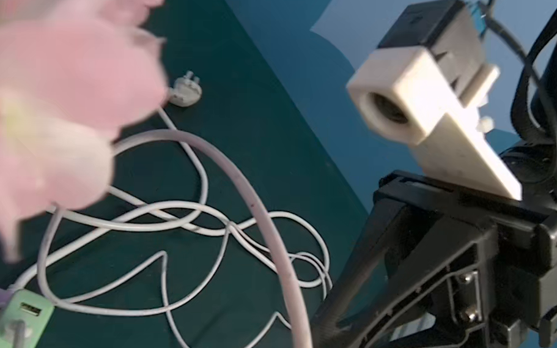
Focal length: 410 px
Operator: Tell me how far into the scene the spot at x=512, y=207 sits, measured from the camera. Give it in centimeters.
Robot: 19.0 centimeters.
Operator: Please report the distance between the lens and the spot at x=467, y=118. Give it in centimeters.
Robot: 16.3 centimeters.
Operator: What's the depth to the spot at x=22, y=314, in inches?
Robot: 10.7 inches.
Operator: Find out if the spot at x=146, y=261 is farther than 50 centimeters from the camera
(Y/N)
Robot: N.
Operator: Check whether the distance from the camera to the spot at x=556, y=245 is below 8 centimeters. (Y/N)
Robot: N.
